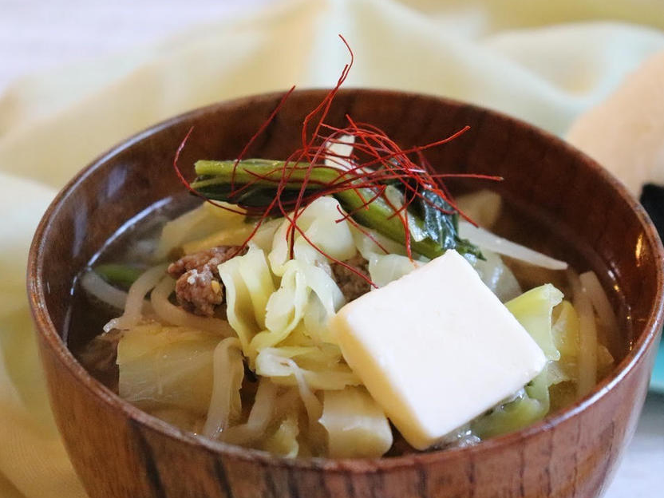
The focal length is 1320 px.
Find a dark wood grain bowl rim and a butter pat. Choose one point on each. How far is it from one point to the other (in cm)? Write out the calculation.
Dark wood grain bowl rim: at (319, 462), depth ~ 22.5 cm
Butter pat: at (435, 348), depth ~ 25.4 cm
Difference in the image plane ~ 2.8 cm
Depth difference = 25.4 - 22.5 = 2.9 cm
Distance = sqrt(difference in the image plane**2 + depth difference**2) = sqrt(2.8**2 + 2.9**2) = 4.0 cm
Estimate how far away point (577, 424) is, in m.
0.236
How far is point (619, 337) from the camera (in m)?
0.289
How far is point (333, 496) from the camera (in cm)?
22.6
